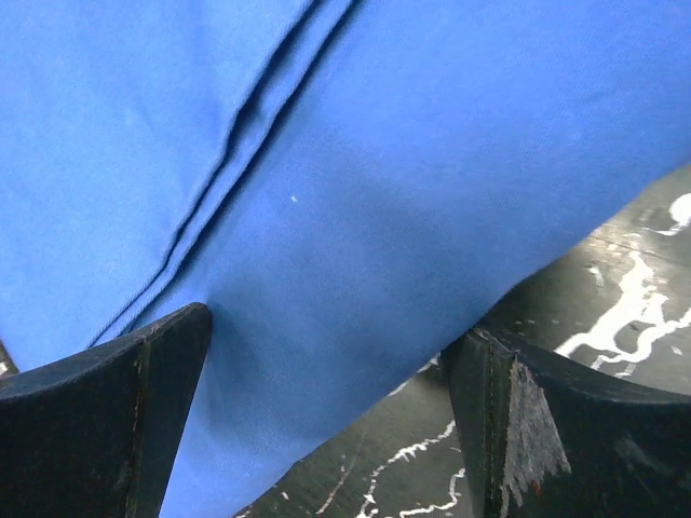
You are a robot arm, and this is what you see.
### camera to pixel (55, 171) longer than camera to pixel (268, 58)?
yep

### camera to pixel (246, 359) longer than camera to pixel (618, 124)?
yep

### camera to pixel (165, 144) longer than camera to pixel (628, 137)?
yep

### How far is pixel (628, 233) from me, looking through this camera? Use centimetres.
14.9 centimeters

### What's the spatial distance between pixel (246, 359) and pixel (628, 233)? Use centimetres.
14.0 centimeters

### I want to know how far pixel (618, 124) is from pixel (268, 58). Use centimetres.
8.5 centimeters

